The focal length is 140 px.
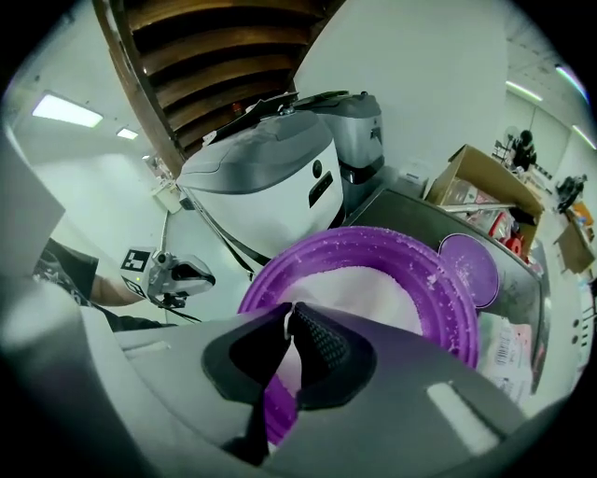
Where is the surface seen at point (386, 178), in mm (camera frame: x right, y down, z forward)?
(677, -431, 912)

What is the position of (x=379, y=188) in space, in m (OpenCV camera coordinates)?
(0.250, -0.145, 0.379)

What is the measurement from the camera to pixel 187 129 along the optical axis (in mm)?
875

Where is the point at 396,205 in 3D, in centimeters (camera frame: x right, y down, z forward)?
(26.4, -8.0, 32.2)

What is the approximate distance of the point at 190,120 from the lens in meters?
0.778

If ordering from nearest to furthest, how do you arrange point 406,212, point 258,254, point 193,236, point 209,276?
point 209,276, point 406,212, point 258,254, point 193,236

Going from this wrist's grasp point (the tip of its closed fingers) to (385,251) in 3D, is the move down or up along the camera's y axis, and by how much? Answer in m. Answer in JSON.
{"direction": "up", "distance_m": 0.039}

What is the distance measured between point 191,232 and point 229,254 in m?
1.246

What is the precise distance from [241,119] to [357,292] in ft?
1.530

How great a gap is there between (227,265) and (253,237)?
1301 mm

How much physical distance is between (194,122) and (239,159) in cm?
130.3

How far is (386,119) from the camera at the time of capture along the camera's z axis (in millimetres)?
694

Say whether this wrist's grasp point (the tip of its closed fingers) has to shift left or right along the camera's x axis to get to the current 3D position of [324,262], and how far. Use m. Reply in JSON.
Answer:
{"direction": "right", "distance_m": 0.035}

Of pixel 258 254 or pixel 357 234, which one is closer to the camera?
pixel 357 234

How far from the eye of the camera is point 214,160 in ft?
0.944

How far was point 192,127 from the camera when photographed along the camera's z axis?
35.47 inches

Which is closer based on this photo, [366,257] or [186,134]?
[366,257]

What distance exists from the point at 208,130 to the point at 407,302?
1.688 m

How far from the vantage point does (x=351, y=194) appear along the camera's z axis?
868 mm

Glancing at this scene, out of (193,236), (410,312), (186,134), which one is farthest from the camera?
(193,236)

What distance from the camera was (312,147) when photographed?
1.160 ft

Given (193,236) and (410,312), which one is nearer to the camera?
(410,312)

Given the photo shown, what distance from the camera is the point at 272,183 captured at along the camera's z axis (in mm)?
307

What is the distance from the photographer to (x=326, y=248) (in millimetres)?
129

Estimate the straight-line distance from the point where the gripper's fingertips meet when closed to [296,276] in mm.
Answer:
36

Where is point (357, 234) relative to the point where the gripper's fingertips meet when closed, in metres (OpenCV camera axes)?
(0.059, -0.054, 0.007)

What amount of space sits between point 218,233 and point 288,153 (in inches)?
17.02
